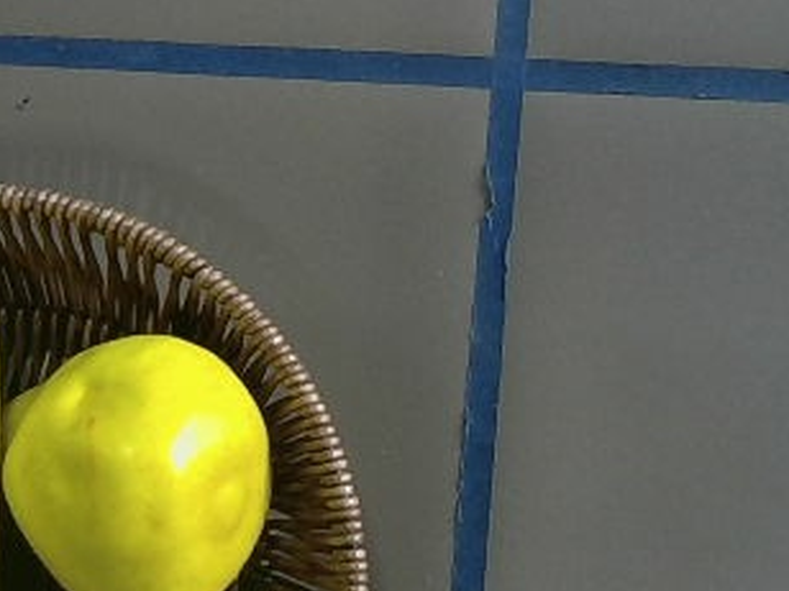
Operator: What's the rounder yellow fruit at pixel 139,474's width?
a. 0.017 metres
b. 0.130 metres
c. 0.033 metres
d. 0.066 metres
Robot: d
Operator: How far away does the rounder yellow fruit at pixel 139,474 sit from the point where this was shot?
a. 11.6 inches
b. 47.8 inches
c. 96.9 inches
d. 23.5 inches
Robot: a
